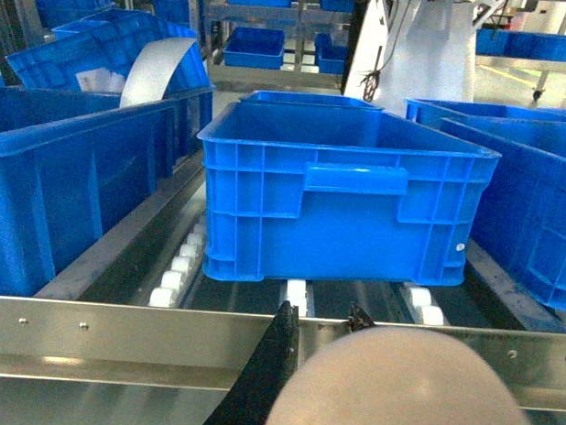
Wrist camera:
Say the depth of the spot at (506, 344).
349 mm
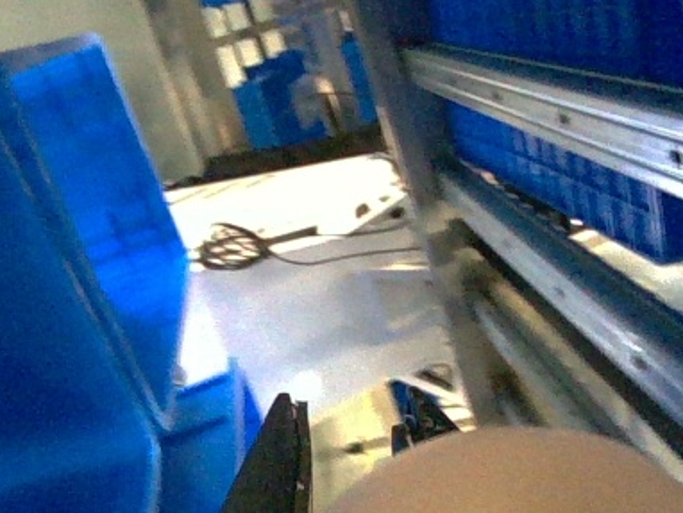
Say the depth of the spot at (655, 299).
493 mm
